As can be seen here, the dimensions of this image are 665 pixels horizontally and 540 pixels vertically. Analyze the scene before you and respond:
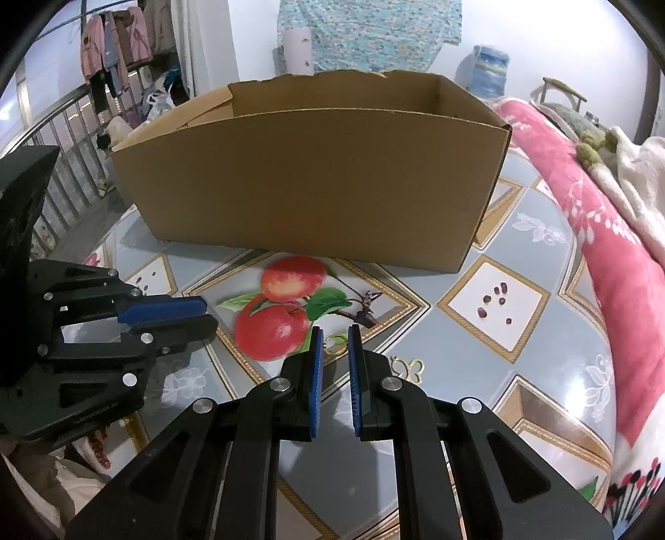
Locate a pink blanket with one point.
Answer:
[603, 249]

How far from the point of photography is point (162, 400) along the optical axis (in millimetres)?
125

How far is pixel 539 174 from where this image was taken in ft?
0.84

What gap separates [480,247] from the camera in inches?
7.70

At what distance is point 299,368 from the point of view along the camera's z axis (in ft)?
0.28

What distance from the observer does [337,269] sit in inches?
7.50

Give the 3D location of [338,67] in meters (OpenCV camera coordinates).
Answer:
(-0.007, -1.524, 1.436)

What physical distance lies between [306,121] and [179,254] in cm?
17.7

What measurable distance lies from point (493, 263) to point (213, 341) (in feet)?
0.72

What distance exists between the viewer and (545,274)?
0.16m

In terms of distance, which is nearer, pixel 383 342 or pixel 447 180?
pixel 447 180

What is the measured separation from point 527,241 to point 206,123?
0.871 feet

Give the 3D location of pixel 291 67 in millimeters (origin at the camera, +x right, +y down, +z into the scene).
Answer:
(-342, -1466, 1351)

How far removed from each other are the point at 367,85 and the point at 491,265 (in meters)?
0.26

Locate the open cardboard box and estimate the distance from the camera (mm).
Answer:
(312, 179), 144 mm

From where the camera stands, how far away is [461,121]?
96mm

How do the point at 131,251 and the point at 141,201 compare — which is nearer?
the point at 141,201

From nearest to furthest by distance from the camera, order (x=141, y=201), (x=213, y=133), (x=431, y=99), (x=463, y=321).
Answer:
(x=213, y=133), (x=463, y=321), (x=141, y=201), (x=431, y=99)

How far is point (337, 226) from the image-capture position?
172 millimetres
